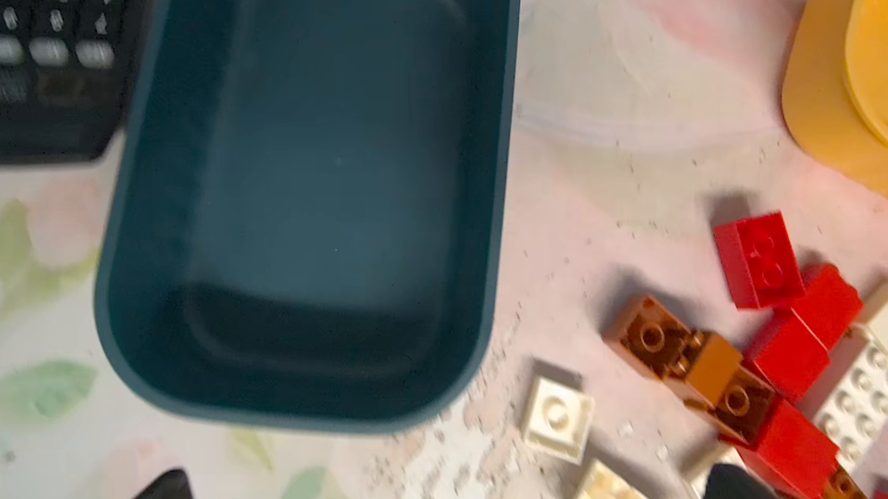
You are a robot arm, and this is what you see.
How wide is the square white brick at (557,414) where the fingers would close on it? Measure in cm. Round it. 4 cm.
